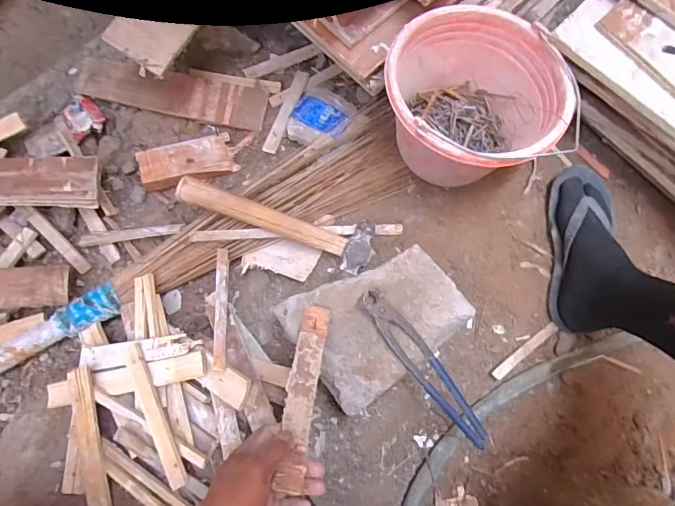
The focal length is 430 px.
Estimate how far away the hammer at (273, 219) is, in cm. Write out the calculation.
Edges: (180, 179), (369, 261)
True span across the line of sight ≈ 29.9 cm
Span in the image = √((369 - 180)² + (261 - 179)²) = 206 px
Depth = focal length × true span / span in the image = 430 × 29.9 / 206 = 62.4 cm
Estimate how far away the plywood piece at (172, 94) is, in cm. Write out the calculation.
Edges: (78, 77), (265, 110)
True span across the line of sight ≈ 32.9 cm
Span in the image = √((265 - 78)² + (110 - 77)²) = 190 px
Depth = focal length × true span / span in the image = 430 × 32.9 / 190 = 74.5 cm
